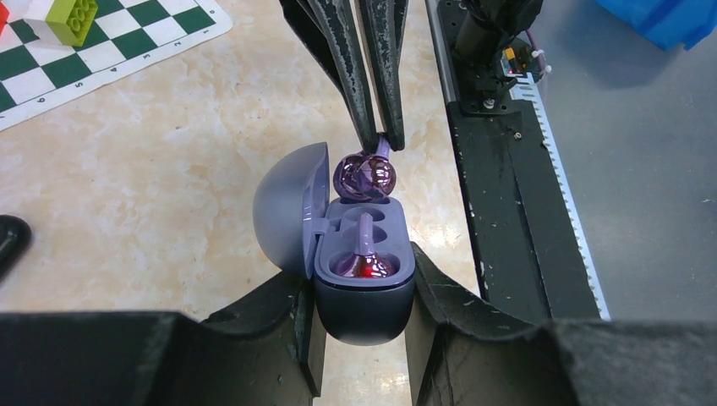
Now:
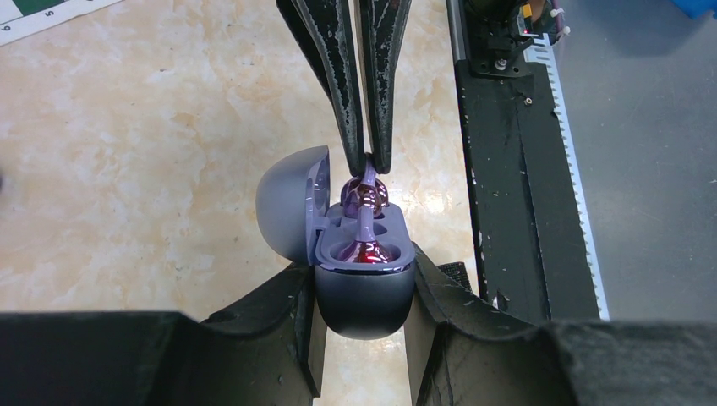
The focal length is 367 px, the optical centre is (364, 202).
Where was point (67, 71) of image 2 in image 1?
[93, 134]
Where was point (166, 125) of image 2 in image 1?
[181, 177]
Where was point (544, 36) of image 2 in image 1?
[527, 75]
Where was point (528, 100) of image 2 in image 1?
[517, 134]
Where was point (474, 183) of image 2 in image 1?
[473, 215]
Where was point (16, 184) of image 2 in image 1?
[46, 239]
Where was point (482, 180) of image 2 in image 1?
[480, 212]
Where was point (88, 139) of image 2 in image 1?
[111, 194]
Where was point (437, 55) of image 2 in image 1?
[429, 98]
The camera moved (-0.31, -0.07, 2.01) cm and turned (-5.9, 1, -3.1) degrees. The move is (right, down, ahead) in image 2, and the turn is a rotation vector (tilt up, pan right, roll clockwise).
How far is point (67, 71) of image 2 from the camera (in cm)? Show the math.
Match in image 1: (93, 134)
Lens distortion: small
Without the rotation = (93, 134) rotated by (5.9, -1, 3.1) degrees = (81, 77)
Parallax in x = 81 - 67 = 14 px
Pixels from centre = 81 - 364 = -283 px
Depth = (focal length * move right - pixels from centre * move ahead) / parallax = (367 * (-0.31) - (-283) * 2.01) / 14 = (-113.77 - (-568.83)) / 14 = 455.06 / 14 = 32.5 cm
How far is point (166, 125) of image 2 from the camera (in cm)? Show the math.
Match in image 1: (181, 177)
Lens distortion: small
Without the rotation = (181, 177) rotated by (5.9, -1, 3.1) degrees = (173, 128)
Parallax in x = 173 - 166 = 7 px, too small to triangulate
Estimated depth ~ 33.3 cm
